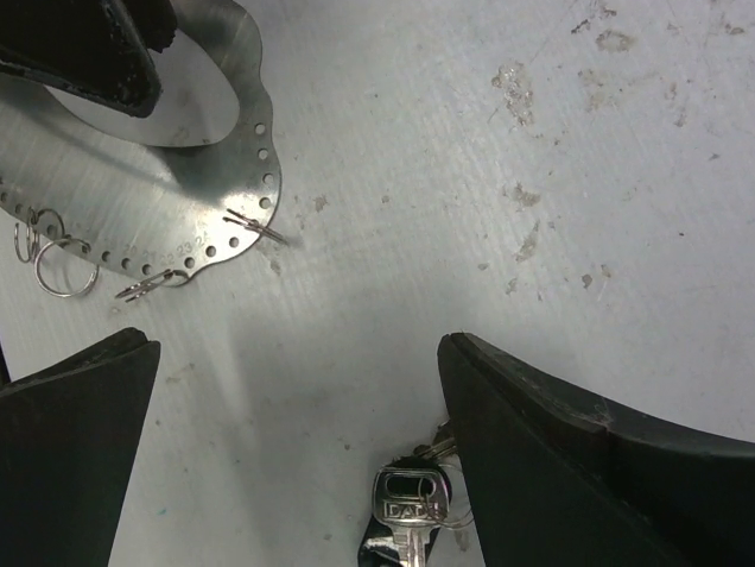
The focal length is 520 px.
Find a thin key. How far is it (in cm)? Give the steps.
Pixel: (411, 489)
Endpoints: (375, 516), (439, 516)
Apparent size = 439 - 375 = 64 px
True size ≈ 2.1 cm
Depth = focal length × true size / apparent size = 520 × 2.1 / 64 = 17.1 cm
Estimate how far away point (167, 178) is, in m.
0.201
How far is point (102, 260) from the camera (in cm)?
20.8
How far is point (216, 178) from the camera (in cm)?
19.6
